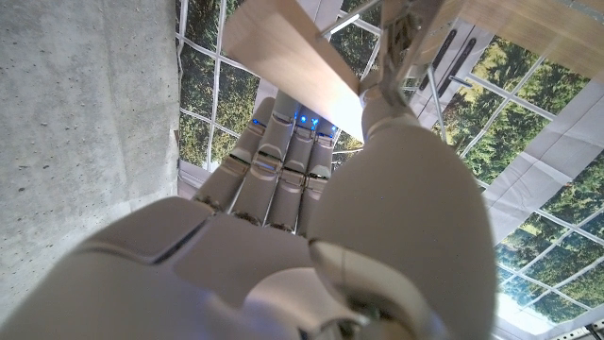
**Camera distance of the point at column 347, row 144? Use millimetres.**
Looking through the camera, the point at column 347, row 144 is about 610 mm away.

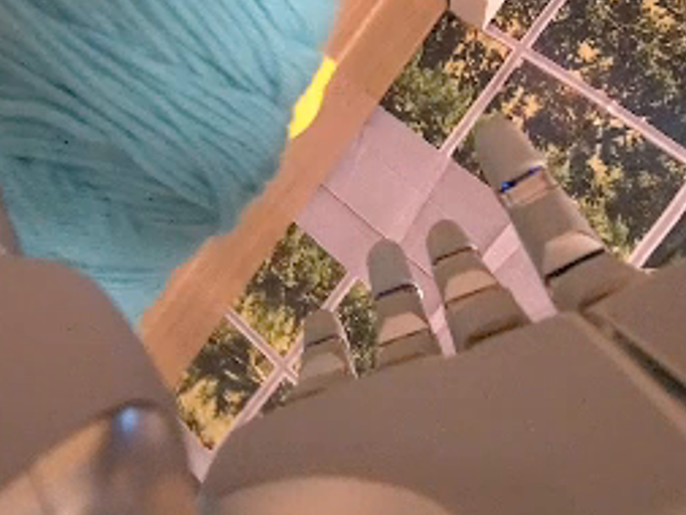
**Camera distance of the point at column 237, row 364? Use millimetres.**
Looking through the camera, the point at column 237, row 364 is about 629 mm away.

